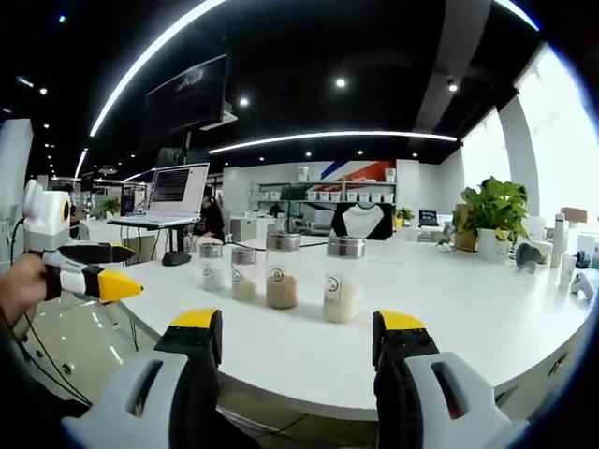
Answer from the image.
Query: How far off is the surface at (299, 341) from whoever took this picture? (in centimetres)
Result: I'd say 21 centimetres.
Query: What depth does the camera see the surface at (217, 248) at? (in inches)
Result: The depth is 14 inches.
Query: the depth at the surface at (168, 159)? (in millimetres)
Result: Looks like 1674 millimetres.
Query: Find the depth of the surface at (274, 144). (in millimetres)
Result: The depth is 5133 millimetres.
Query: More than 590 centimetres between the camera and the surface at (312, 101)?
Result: no
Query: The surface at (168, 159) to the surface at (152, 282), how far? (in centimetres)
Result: It's about 187 centimetres.
